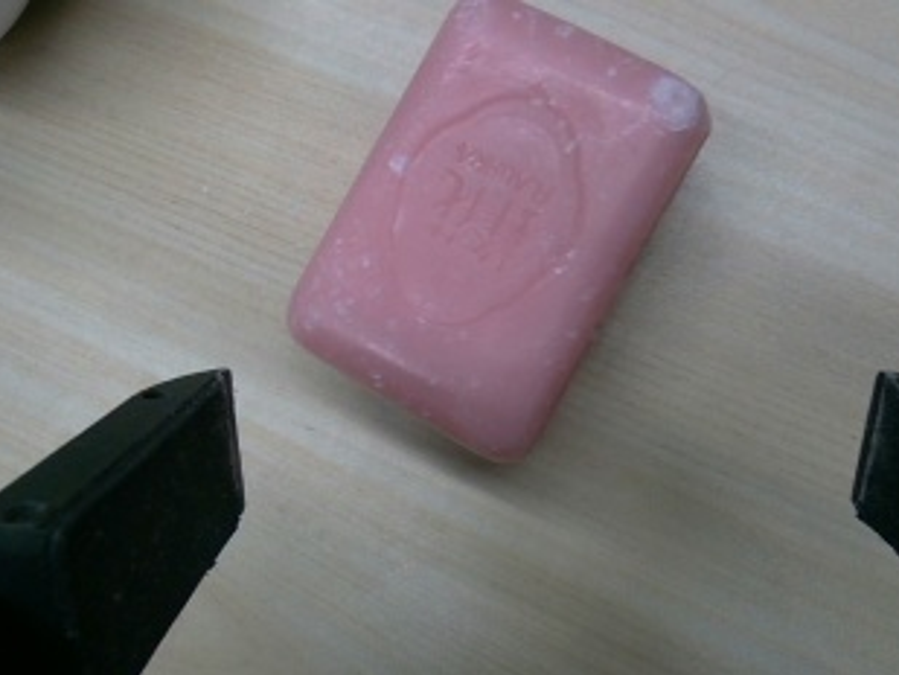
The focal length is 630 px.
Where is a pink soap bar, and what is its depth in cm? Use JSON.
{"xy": [542, 138], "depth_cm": 11.5}
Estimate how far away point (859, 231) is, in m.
0.134
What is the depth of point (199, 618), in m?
0.149
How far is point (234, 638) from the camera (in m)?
0.149
